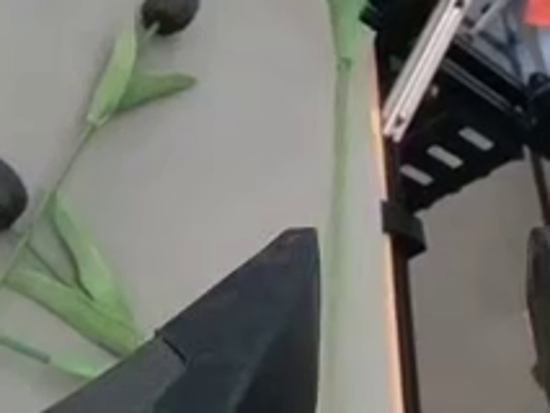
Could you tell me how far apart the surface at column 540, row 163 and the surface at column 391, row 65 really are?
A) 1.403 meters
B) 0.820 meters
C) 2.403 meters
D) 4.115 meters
C
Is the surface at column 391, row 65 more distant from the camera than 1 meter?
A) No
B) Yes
A
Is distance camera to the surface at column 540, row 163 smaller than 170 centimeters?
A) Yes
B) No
B
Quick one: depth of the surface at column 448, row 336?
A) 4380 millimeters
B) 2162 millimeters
B
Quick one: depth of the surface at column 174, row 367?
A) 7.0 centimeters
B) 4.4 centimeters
A
